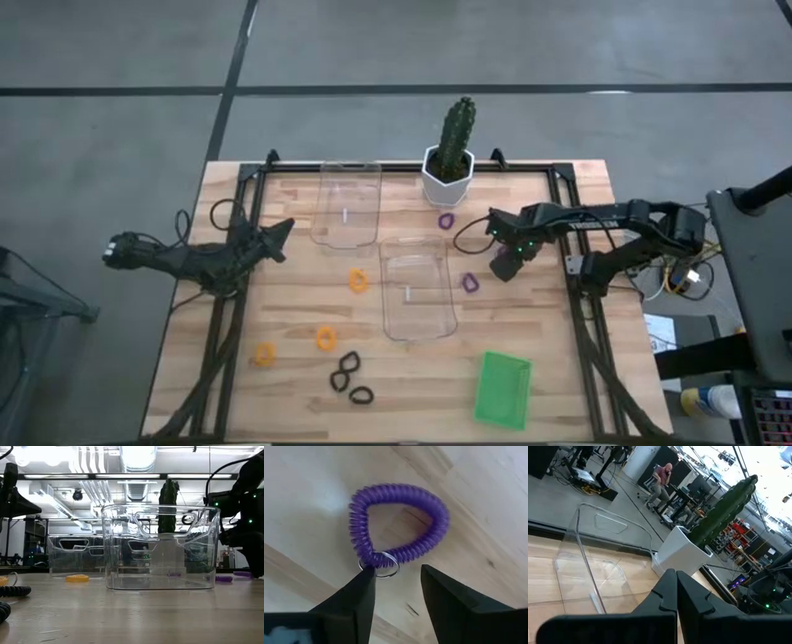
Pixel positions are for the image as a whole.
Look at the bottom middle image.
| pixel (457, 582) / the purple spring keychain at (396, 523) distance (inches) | 1.7 |
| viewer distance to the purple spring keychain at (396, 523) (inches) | 4.0 |
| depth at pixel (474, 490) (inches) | 4.0 |
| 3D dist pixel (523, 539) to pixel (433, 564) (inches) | 2.3 |
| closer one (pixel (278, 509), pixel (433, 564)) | pixel (278, 509) |
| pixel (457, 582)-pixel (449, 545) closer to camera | pixel (457, 582) |
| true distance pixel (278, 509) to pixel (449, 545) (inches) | 3.9 |
